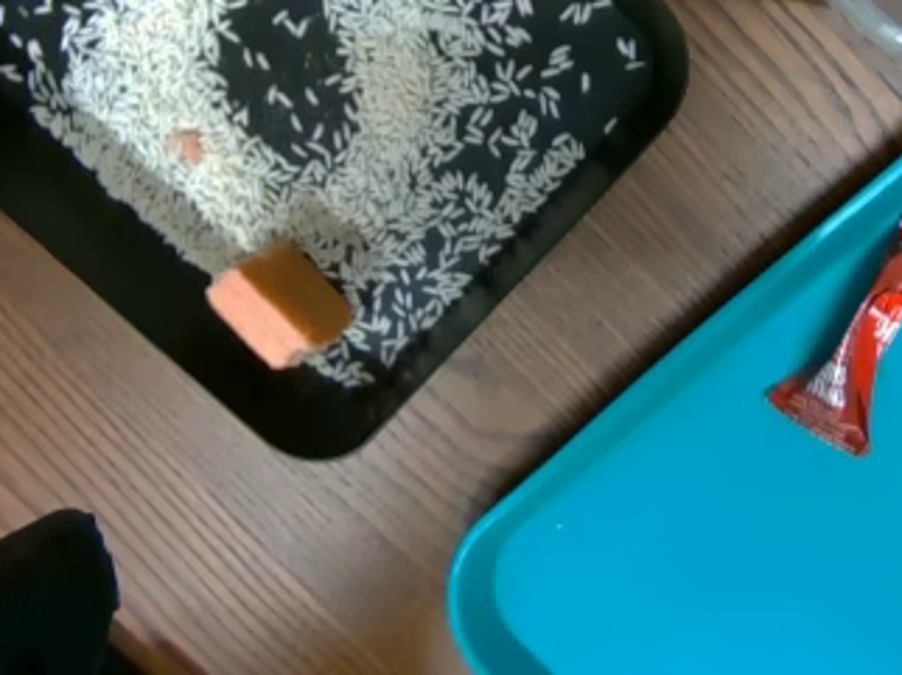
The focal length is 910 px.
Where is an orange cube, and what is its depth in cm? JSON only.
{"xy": [275, 298], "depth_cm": 29.0}
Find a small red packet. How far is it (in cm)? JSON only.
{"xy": [824, 401], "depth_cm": 29.1}
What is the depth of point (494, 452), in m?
0.33
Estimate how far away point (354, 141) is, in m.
0.31
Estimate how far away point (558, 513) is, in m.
0.33
